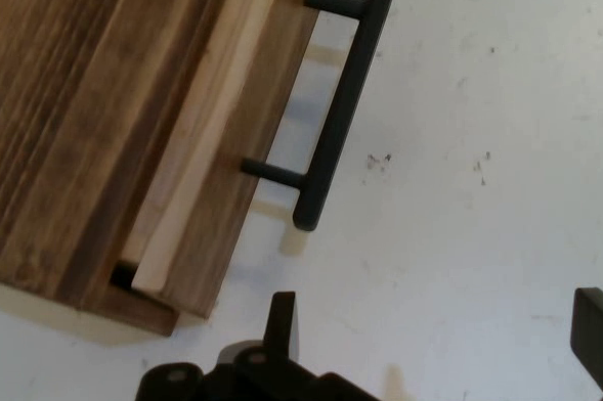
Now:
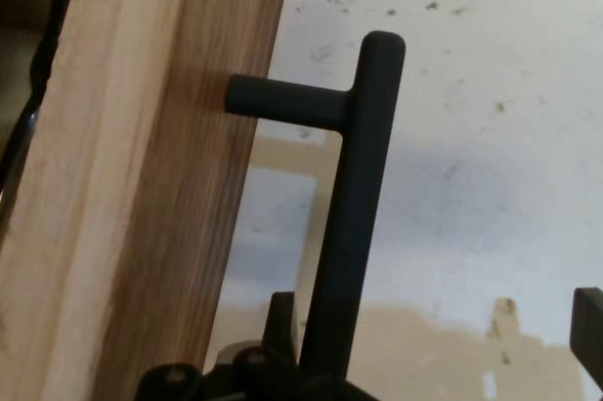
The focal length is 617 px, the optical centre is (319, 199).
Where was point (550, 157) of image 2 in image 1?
[519, 79]
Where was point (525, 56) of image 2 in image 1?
[510, 25]
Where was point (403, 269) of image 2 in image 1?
[429, 132]
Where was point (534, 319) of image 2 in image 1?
[500, 163]
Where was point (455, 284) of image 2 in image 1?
[457, 142]
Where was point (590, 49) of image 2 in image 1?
[547, 25]
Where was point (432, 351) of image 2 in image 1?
[440, 175]
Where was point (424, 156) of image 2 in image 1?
[447, 73]
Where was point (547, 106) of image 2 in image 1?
[520, 53]
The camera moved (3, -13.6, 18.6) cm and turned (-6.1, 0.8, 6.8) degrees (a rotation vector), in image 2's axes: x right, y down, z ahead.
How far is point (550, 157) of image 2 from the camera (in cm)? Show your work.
Match in image 1: (519, 79)
Lens distortion: small
With the camera's turn undone = (519, 79) rotated by (6.1, -0.8, -6.8) degrees = (495, -13)
Parallax in y = -13 - 157 = -170 px
Pixels from centre = -13 - 199 = -212 px
Depth = (focal length * move down - pixels from centre * move ahead) / parallax = (617 * (-13.6) - (-212) * 18.6) / (-170) = (-8391.2 - (-3943.2)) / (-170) = -4448 / (-170) = 26.2 cm
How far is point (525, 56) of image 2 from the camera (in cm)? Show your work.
Match in image 1: (510, 25)
Lens distortion: small
With the camera's turn undone = (510, 25) rotated by (6.1, -0.8, -6.8) degrees = (481, -69)
Parallax in y = -69 - 56 = -125 px
Pixels from centre = -69 - 199 = -268 px
Depth = (focal length * move down - pixels from centre * move ahead) / parallax = (617 * (-13.6) - (-268) * 18.6) / (-125) = (-8391.2 - (-4984.8)) / (-125) = -3406.4 / (-125) = 27.3 cm
